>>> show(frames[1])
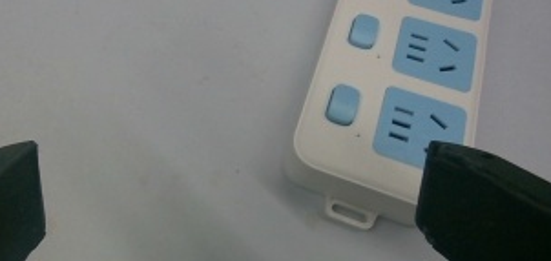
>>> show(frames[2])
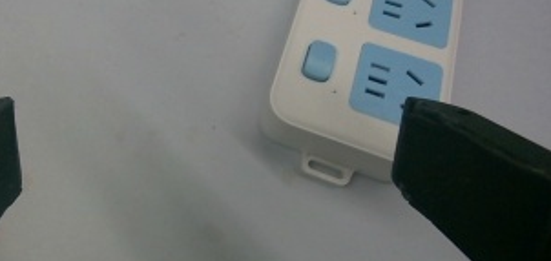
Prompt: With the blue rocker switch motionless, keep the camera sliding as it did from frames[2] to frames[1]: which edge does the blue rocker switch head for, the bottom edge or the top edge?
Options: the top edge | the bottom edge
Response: the bottom edge

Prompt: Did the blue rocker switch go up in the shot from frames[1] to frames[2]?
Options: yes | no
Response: yes

